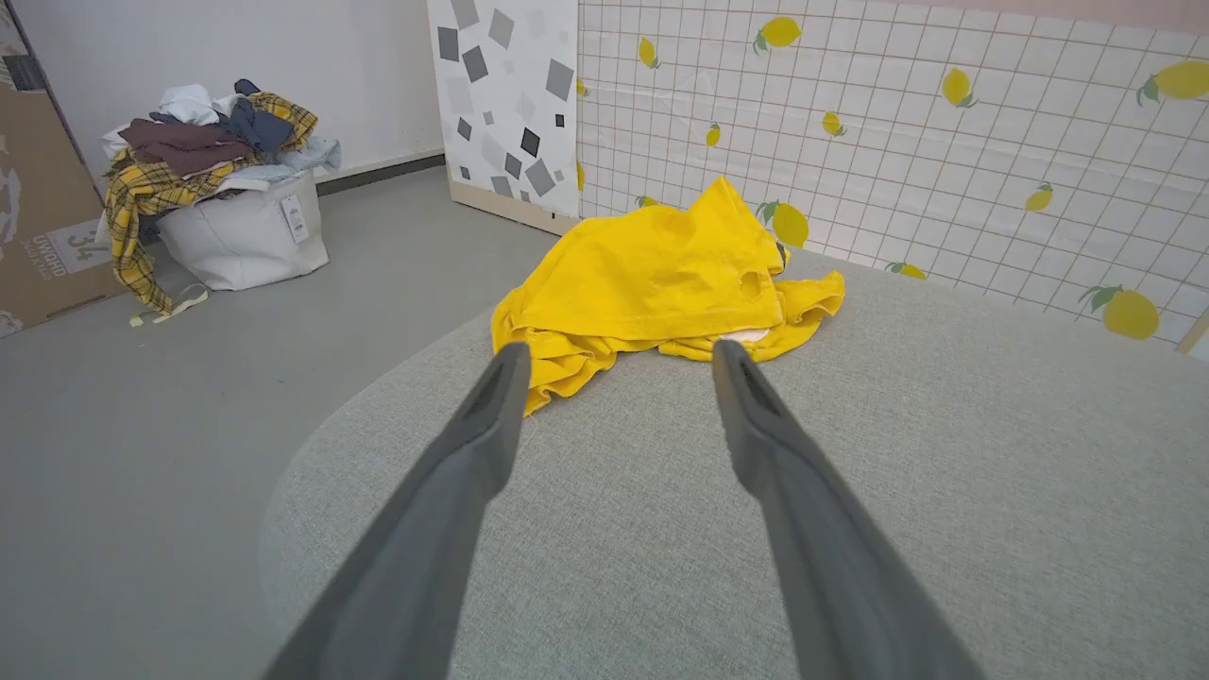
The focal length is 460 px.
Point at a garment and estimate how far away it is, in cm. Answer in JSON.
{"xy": [653, 280], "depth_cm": 32.4}
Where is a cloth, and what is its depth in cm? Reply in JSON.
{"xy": [191, 147], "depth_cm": 89.4}
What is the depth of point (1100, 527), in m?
0.217
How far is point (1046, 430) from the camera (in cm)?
27.1
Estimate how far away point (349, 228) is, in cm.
143.5
